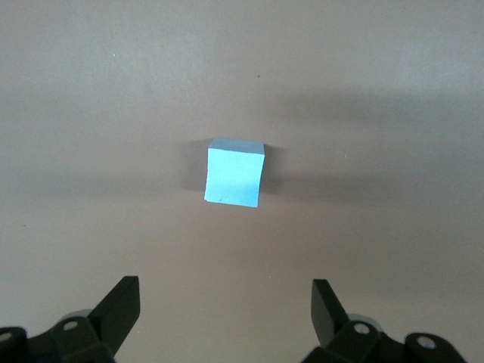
Are the gripper fingertips closer than 10 in to the blue block at (236,162)? True or false?

True

